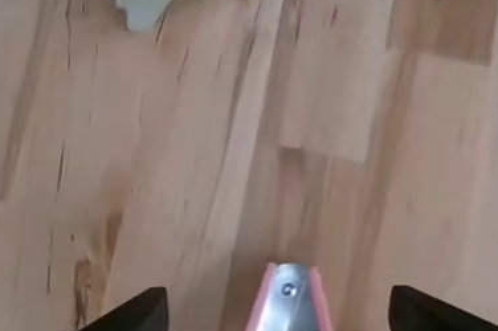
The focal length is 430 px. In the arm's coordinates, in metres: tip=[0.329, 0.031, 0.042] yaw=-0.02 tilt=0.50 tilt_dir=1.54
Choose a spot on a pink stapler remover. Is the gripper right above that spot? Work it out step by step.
Pink stapler remover: pixel (288, 317)
Spot straight below the gripper: (275, 298)
Gap right in the image ≈ 0.004 m
Gap up in the image ≈ -0.006 m
Image right, in the arm's axes = (cos(yaw), sin(yaw)) = (cos(-0.02), sin(-0.02)) = (1.000, -0.020)
Image up, in the arm's axes = (-sin(yaw), cos(yaw)) = (0.020, 1.000)
Move = gap right × image right + gap up × image up = 0.004 × (1.000, -0.020) + (-0.006) × (0.020, 1.000) = (0.004, -0.006) m
Goal = tip + move = (0.329, 0.031) + (0.004, -0.006) = (0.333, 0.025) m
Length of the move = √(0.004² + (-0.006)²) = 0.007 m
Lined up (within 0.02 m)? 0.007 < 0.02, so yes
